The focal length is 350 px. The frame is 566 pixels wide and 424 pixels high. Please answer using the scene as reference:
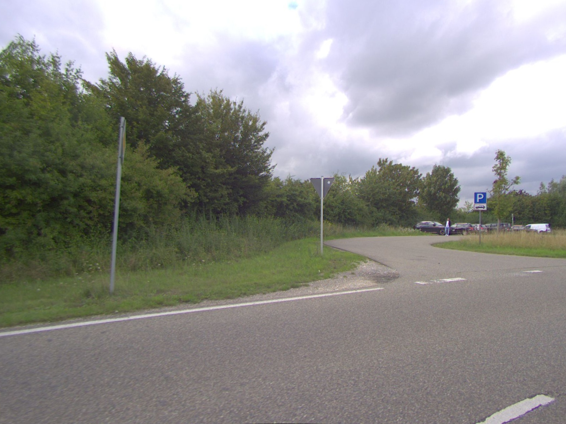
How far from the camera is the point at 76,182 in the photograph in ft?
30.1

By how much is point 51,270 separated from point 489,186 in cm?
2364

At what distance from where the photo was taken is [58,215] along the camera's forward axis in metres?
9.47

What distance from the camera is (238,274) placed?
28.2 feet

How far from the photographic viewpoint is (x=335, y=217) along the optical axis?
33.5 metres

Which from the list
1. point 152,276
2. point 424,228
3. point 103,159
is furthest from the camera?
point 424,228

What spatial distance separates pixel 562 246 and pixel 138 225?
729 inches

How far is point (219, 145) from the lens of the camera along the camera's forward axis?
17986 millimetres

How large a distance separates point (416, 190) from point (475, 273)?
44248mm

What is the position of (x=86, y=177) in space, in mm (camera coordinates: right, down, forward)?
(-5341, -888, 9535)

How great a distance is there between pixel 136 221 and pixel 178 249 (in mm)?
1631

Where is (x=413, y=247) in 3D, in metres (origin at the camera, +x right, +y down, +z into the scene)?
(6.03, 1.60, 16.05)

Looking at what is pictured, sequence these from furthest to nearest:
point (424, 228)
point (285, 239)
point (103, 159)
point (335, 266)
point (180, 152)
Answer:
1. point (424, 228)
2. point (285, 239)
3. point (180, 152)
4. point (103, 159)
5. point (335, 266)

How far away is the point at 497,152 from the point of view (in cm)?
2167

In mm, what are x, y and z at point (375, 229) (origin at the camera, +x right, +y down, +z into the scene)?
(8872, 1591, 33322)

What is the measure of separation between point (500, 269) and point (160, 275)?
853 centimetres

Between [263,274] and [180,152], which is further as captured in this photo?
[180,152]

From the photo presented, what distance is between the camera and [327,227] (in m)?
30.4

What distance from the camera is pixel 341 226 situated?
32.8m

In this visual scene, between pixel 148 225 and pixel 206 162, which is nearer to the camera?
pixel 148 225

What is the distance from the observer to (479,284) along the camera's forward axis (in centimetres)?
712

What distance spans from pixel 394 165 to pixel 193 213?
37.4 meters
